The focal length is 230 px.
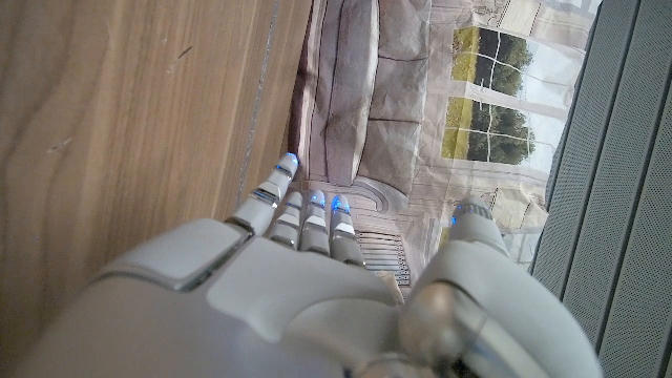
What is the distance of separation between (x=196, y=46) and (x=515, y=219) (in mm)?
800

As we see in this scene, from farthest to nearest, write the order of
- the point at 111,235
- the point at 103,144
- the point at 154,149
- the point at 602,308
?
the point at 602,308
the point at 154,149
the point at 111,235
the point at 103,144

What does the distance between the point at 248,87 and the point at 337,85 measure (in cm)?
39.4

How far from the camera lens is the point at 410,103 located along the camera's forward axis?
638 millimetres

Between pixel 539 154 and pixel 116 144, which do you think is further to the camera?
pixel 539 154

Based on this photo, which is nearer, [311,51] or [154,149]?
[154,149]

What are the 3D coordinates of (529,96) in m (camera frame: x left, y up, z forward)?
(-0.554, 0.273, 0.682)

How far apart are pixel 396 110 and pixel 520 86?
0.373 meters

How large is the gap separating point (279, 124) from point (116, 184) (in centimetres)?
44.3

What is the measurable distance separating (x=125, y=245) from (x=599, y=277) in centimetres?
170.7

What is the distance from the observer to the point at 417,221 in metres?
0.698

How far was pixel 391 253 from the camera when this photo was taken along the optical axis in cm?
65.3

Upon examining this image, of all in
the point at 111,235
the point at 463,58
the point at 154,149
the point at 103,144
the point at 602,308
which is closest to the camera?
the point at 103,144

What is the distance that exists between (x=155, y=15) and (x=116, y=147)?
0.086 m

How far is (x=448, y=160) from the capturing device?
2.098ft

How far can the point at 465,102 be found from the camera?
2.049 ft

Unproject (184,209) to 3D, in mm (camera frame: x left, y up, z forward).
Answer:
(162, -12, 243)

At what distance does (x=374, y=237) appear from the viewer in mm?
642

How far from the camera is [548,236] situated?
125.1cm

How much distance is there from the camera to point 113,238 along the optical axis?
16.4 cm

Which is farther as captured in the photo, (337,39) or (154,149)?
(337,39)

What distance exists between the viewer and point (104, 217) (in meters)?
0.153

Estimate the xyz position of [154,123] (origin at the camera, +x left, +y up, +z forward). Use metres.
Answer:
(0.141, 0.052, 0.178)
